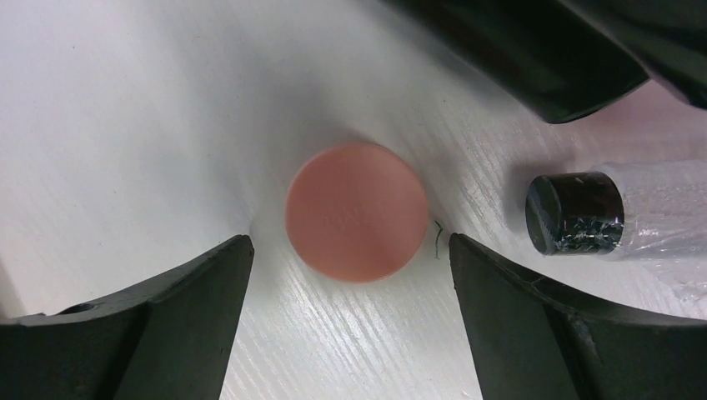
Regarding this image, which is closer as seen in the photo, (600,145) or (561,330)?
(561,330)

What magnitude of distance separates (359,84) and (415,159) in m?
0.04

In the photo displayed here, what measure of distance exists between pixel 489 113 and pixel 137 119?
14.5 cm

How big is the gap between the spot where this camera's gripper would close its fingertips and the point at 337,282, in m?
0.02

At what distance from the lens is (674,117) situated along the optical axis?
13.8 cm

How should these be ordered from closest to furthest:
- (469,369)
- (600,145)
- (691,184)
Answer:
1. (691,184)
2. (600,145)
3. (469,369)

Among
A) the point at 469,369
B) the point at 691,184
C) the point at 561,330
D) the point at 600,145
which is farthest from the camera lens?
the point at 469,369

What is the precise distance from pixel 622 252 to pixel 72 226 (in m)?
0.22

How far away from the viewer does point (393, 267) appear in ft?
0.46

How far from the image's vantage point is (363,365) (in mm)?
165

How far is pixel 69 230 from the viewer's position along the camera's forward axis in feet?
0.53

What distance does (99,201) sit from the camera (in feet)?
0.52

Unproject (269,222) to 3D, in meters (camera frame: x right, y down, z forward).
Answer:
(-0.035, 0.009, 0.155)

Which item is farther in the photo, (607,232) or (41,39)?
(41,39)

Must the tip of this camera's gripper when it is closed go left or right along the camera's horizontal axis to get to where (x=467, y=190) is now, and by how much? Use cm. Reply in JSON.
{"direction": "right", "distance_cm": 4.9}

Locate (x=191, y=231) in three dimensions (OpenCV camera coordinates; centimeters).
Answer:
(-7.1, 1.3, 15.8)

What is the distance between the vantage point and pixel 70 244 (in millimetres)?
163

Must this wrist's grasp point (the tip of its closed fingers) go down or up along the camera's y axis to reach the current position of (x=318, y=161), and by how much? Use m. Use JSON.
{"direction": "up", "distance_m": 0.032}

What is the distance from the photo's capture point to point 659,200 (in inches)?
4.49

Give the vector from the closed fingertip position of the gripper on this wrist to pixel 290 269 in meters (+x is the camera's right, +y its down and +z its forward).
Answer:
(-0.025, 0.013, 0.009)

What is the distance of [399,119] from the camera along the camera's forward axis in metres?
0.14

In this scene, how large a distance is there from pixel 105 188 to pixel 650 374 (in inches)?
7.36

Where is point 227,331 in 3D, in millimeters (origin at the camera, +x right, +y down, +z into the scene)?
(-42, 44, 122)

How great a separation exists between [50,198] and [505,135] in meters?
0.20

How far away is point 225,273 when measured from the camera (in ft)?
0.39

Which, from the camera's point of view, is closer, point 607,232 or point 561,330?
point 561,330
